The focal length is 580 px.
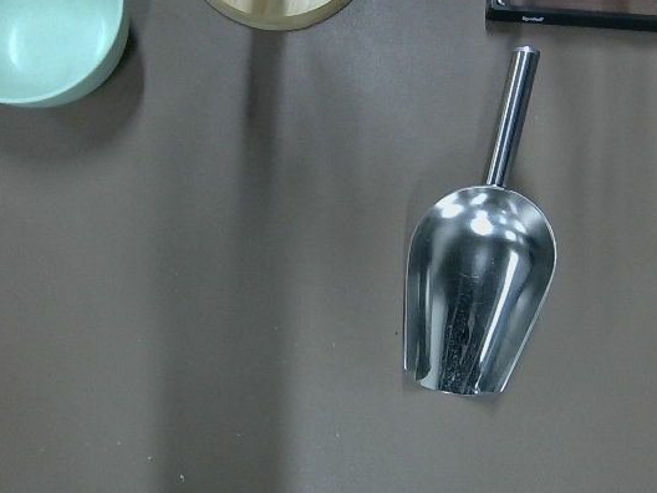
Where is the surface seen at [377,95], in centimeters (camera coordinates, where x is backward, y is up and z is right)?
(-43.1, 11.3, 3.7)

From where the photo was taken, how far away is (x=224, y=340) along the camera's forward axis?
419mm

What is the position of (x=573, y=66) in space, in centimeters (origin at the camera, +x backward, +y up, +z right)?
(-42.6, 13.5, 18.4)

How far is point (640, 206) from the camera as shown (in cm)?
41.4

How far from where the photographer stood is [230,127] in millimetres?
434

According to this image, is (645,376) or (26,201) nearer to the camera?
(645,376)

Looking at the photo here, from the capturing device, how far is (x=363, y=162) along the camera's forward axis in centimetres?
42.7

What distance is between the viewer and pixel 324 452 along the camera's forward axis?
1.341 feet

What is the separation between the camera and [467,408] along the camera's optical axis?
40.7cm

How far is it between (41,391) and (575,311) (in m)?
0.389

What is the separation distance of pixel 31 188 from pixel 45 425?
172mm

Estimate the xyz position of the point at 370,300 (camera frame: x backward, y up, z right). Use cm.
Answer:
(-41.7, -3.9, 3.0)

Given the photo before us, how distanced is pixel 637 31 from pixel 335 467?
394 millimetres

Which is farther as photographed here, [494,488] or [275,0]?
[275,0]

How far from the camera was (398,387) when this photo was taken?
411 mm

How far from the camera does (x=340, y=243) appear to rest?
422mm

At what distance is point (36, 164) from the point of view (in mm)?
438

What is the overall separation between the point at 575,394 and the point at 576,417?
17 mm

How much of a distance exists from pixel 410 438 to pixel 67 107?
351 millimetres

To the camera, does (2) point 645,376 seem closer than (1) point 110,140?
Yes

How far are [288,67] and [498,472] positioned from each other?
33.3cm
